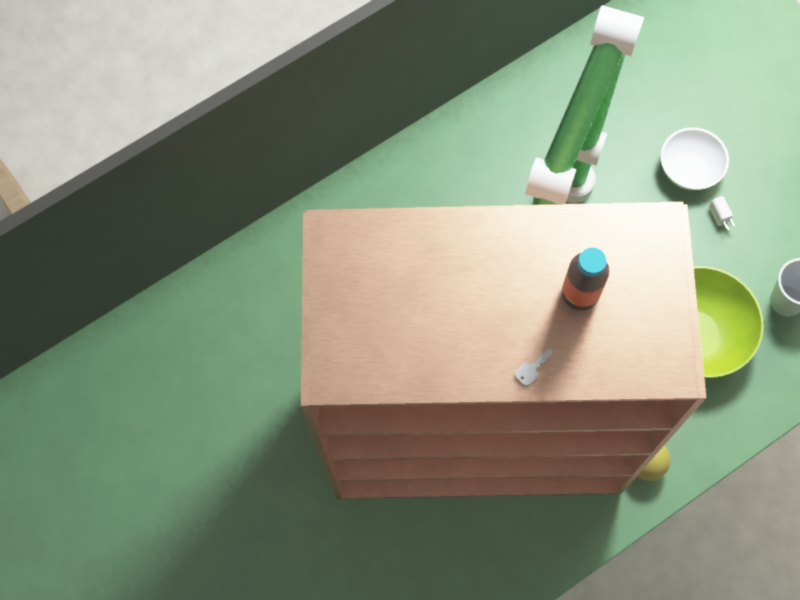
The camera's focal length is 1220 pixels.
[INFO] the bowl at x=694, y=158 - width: 0.11 m
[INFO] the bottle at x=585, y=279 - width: 0.04 m
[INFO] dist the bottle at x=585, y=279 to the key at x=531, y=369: 0.13 m
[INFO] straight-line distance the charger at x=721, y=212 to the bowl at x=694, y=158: 0.13 m
